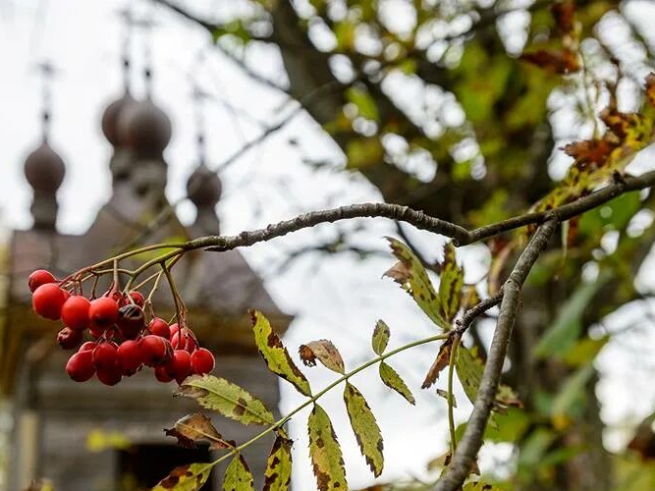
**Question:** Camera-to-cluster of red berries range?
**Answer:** 0.518 m.

